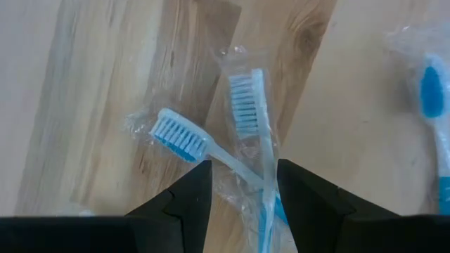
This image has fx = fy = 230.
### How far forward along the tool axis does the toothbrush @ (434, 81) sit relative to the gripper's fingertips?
1.8 cm.

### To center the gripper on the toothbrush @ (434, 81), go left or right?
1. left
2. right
2.

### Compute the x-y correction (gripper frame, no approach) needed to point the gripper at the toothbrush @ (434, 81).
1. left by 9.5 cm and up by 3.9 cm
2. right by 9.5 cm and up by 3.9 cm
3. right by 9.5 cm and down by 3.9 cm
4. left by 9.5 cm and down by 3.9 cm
2.

